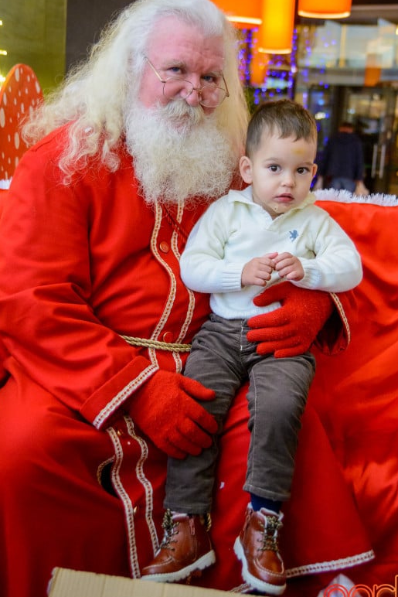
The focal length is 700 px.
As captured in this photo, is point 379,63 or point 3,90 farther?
point 379,63

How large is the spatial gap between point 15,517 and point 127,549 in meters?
0.29

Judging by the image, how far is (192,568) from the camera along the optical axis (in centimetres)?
159

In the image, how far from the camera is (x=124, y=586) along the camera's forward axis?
1.17 m

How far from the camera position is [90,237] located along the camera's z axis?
189 centimetres

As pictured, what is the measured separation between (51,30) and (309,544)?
14.6 ft

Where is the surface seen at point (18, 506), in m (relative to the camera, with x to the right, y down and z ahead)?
(-0.40, 0.46, 1.59)

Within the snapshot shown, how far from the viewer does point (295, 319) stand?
1.80 meters

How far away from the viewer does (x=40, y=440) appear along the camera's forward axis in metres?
1.63

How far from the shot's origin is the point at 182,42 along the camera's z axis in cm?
198

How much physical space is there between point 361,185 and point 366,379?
250 inches

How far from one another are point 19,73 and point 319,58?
8.76 meters

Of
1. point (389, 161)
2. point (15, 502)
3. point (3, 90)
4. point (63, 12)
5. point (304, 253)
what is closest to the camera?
point (15, 502)

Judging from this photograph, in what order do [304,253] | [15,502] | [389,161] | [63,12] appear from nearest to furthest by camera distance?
1. [15,502]
2. [304,253]
3. [63,12]
4. [389,161]

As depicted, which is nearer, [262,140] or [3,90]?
[262,140]

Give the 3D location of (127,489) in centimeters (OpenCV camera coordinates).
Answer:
(-18, 46, 173)

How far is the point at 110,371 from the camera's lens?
1.70 m

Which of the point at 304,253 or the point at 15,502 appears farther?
the point at 304,253

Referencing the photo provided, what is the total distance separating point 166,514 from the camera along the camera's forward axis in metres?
1.65

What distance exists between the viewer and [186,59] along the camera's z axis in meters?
1.97

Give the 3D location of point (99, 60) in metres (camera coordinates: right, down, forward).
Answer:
(-0.31, -0.74, 2.16)

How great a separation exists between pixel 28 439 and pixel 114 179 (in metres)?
0.75

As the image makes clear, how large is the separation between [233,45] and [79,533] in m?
1.51
